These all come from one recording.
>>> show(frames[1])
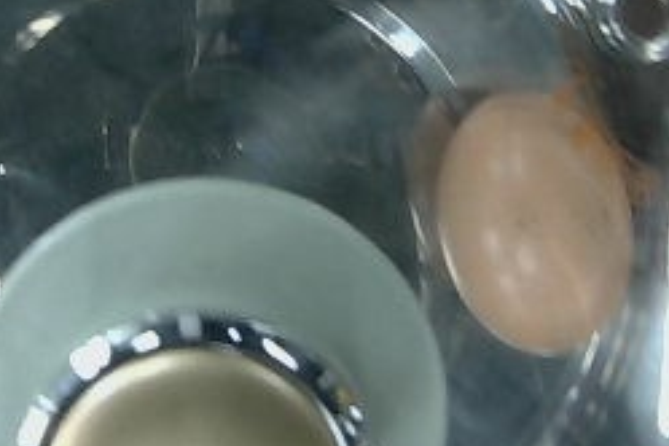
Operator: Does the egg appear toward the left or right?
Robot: right
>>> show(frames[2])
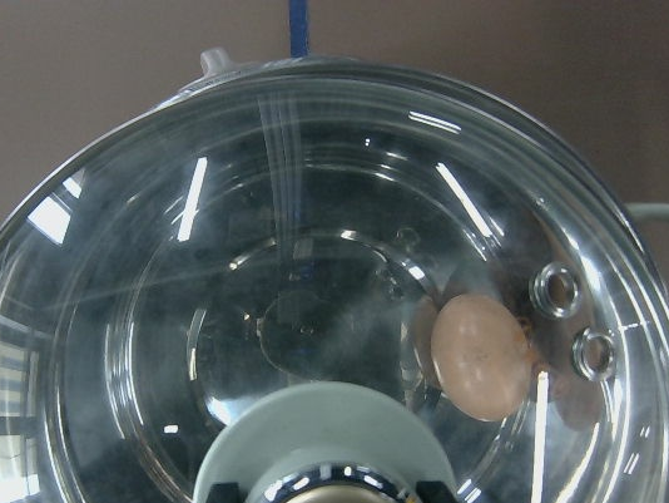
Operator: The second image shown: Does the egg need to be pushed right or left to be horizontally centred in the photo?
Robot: left
